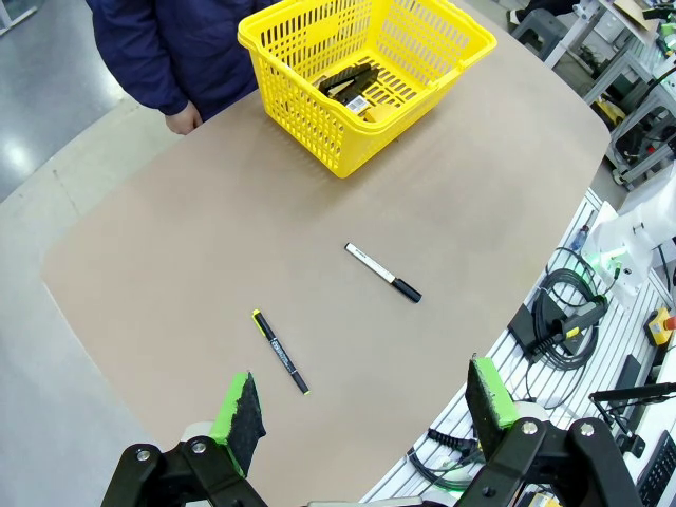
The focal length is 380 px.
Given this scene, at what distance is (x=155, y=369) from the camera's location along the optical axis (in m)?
0.472

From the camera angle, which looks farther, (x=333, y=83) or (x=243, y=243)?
(x=333, y=83)

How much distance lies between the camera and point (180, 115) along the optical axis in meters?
0.764

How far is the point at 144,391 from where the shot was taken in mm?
459

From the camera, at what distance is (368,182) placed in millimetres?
615

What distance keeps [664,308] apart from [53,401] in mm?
2109

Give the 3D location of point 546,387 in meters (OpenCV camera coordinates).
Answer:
(0.449, 0.278, 0.707)

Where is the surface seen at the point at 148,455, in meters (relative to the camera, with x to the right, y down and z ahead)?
(-0.053, 0.055, 0.087)

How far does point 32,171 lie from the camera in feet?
4.604

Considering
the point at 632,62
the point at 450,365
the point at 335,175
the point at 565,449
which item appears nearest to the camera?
the point at 565,449

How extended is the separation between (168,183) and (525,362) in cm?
75.8

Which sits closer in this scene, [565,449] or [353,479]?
[565,449]

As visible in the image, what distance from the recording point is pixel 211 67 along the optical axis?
0.682 m

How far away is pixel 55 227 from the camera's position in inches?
53.11

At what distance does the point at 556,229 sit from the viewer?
65.7 centimetres

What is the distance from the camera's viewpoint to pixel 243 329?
1.675 feet

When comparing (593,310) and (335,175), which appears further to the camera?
(593,310)

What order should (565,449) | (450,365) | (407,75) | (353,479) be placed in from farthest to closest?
1. (407,75)
2. (450,365)
3. (353,479)
4. (565,449)

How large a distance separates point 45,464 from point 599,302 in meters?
1.943

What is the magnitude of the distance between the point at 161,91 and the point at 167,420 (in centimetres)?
61.6

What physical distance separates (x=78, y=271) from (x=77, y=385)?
103.7 cm

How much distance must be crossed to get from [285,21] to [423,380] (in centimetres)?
56.6

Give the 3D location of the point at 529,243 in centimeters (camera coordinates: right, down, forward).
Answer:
(34.7, -2.6, 63.5)
